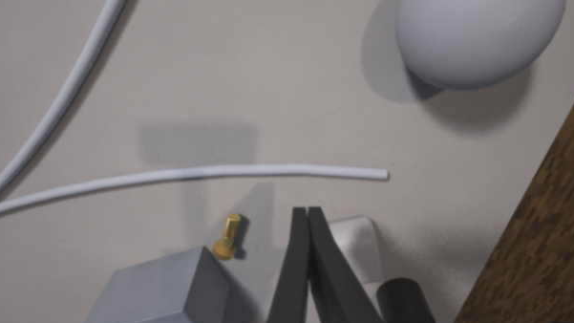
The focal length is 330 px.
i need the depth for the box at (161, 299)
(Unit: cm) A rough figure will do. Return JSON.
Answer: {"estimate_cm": 19}
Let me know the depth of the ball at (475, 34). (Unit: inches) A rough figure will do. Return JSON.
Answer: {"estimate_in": 4}
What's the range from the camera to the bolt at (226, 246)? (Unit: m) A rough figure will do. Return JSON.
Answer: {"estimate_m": 0.21}
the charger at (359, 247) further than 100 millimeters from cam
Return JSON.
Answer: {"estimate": true}
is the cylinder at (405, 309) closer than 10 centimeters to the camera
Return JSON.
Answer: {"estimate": false}
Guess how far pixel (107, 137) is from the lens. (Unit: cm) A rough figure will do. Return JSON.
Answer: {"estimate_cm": 19}
